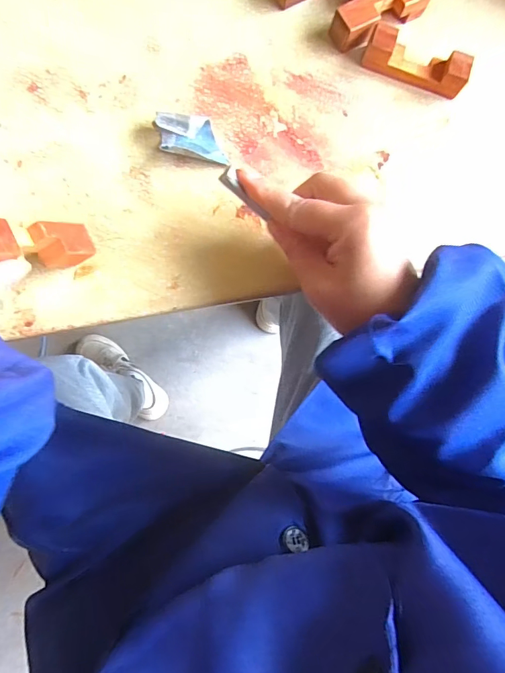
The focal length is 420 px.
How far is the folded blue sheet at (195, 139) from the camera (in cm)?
29.3
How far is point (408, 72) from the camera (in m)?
0.30
